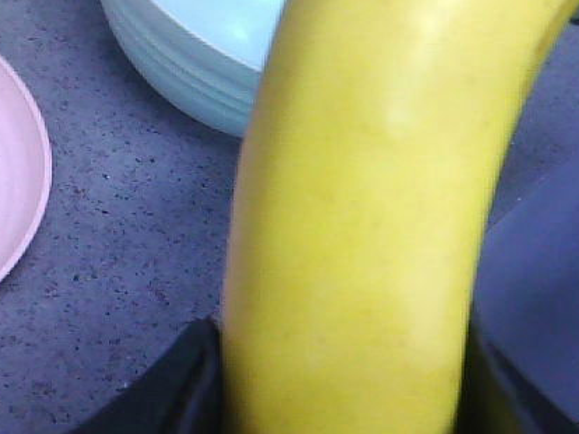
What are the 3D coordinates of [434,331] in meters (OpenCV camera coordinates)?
(0.021, 0.017, 0.098)

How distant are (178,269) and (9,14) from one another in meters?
0.17

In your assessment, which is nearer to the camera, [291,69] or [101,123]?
[291,69]

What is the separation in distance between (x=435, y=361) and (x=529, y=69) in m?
0.04

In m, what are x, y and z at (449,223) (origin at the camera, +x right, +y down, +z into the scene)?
(0.023, 0.001, 0.097)

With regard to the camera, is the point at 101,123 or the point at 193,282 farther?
the point at 101,123

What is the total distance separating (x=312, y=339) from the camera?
0.10 meters

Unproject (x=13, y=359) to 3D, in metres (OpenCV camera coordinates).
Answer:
(-0.114, 0.059, 0.298)

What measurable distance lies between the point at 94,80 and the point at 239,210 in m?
0.32

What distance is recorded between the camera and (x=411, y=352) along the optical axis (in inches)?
3.79

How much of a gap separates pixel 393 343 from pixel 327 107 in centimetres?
3.4

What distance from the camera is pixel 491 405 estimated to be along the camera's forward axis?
0.313ft

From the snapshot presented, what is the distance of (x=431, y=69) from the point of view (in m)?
0.09

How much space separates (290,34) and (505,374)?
0.189 feet

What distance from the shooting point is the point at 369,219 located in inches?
3.65

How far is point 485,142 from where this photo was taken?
0.321 ft

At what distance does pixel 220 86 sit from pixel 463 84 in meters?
0.24

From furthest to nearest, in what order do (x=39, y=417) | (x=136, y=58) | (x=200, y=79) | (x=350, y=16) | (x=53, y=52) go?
1. (x=53, y=52)
2. (x=136, y=58)
3. (x=200, y=79)
4. (x=39, y=417)
5. (x=350, y=16)

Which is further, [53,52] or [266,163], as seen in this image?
[53,52]

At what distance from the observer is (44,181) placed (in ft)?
1.06

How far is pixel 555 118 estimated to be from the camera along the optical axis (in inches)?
21.58

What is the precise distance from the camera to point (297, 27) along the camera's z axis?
96 mm

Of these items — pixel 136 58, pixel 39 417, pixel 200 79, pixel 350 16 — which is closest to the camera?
pixel 350 16
